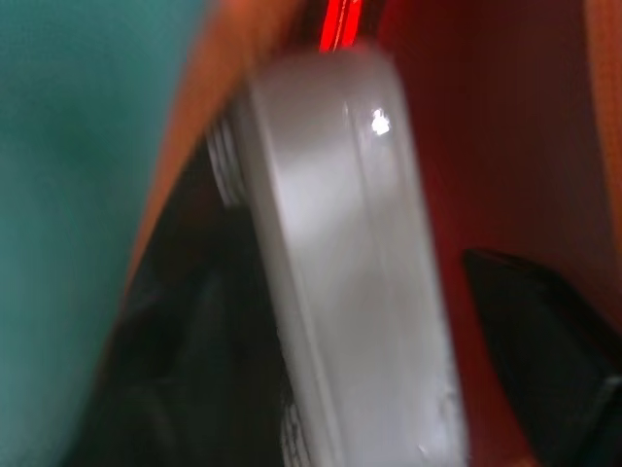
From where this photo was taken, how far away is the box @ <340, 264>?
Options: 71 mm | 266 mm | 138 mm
71 mm
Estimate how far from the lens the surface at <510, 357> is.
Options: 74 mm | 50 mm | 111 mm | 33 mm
74 mm
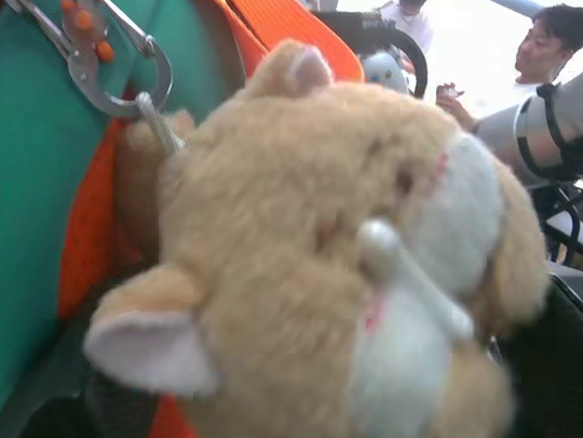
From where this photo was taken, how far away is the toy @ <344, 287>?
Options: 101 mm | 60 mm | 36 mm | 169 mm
60 mm
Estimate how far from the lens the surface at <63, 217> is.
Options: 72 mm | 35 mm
72 mm
